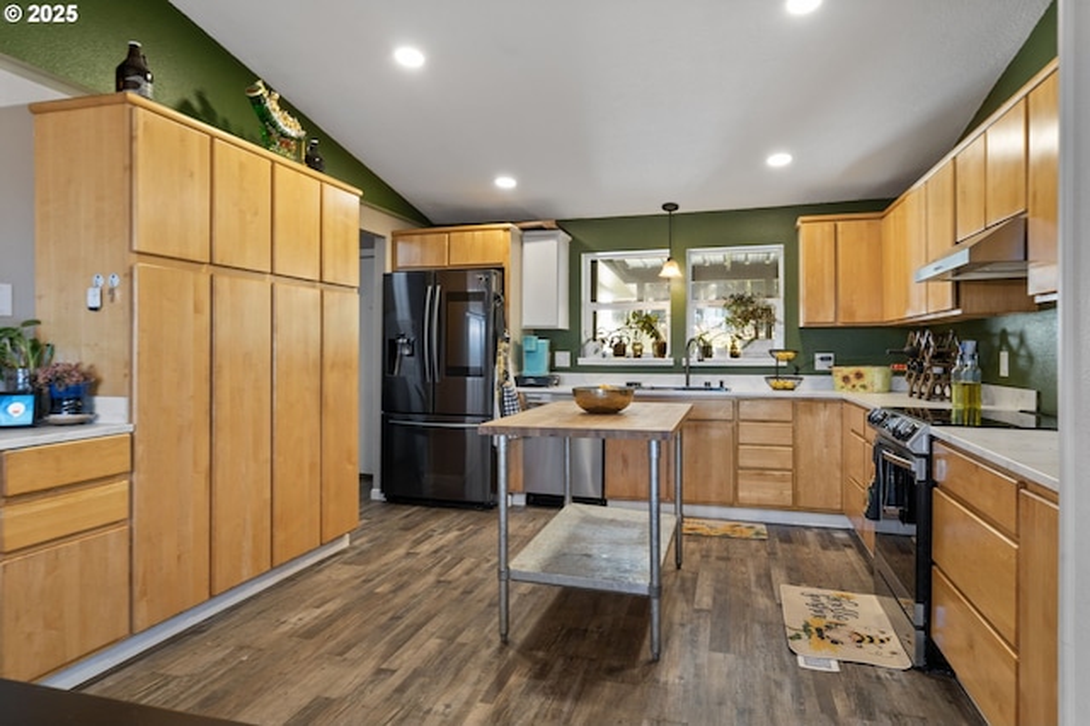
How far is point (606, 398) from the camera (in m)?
2.76
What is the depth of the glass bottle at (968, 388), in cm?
250.4
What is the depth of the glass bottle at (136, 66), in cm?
241.2
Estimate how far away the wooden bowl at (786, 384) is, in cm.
452.7
